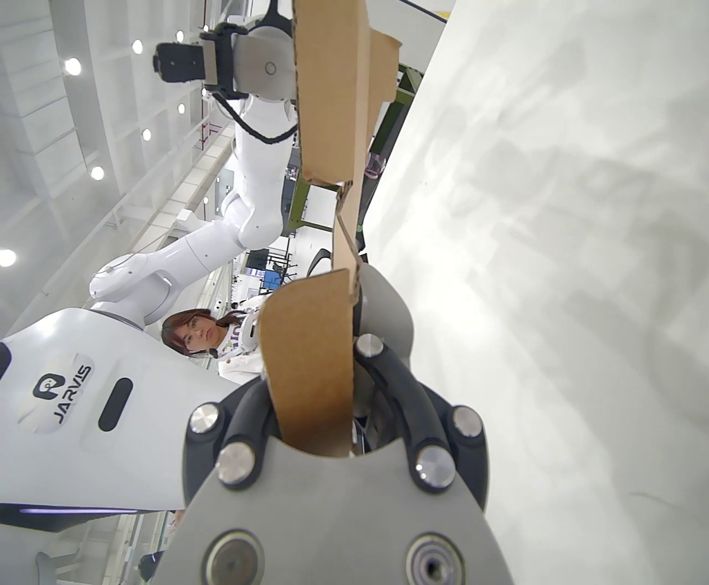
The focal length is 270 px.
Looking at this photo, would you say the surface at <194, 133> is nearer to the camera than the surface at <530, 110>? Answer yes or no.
no
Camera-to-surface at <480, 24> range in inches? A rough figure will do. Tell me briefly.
Maybe 13 inches.
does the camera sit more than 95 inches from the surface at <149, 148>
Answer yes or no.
yes
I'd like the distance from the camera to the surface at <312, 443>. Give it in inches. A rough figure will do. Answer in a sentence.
It's roughly 3 inches from the lens.
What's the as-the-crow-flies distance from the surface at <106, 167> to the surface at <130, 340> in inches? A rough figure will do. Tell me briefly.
Close to 223 inches.
